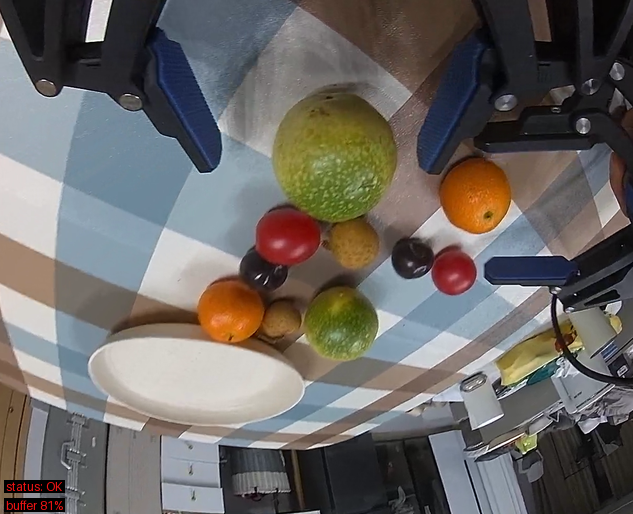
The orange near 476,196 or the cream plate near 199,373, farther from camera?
the cream plate

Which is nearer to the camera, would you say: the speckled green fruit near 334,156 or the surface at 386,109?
the speckled green fruit near 334,156

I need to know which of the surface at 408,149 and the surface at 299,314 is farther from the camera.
the surface at 299,314

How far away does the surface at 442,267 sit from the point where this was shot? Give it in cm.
19.9 cm

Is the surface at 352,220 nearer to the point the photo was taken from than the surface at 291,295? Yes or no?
yes

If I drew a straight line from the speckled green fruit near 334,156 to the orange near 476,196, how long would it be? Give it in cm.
8.4 cm

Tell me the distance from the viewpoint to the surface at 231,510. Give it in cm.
157.1 cm

